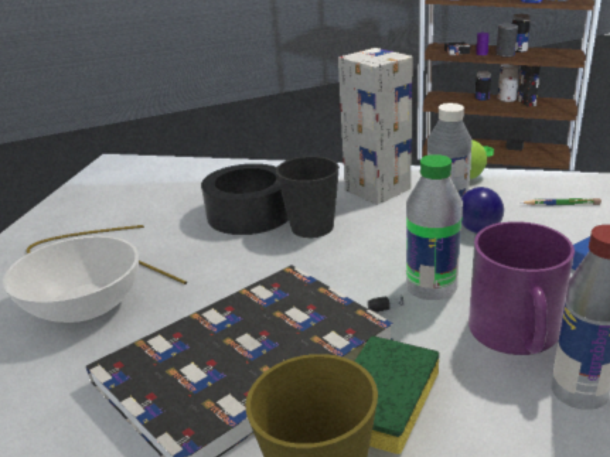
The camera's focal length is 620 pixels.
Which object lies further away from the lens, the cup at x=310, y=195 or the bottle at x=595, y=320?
the cup

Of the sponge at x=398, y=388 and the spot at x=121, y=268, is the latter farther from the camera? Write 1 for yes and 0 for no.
1

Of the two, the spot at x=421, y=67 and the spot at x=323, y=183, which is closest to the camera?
the spot at x=323, y=183

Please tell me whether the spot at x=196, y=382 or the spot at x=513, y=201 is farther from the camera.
the spot at x=513, y=201

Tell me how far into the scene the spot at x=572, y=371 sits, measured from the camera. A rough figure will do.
approximately 0.47 meters

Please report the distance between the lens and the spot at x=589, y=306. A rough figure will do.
approximately 0.43 meters

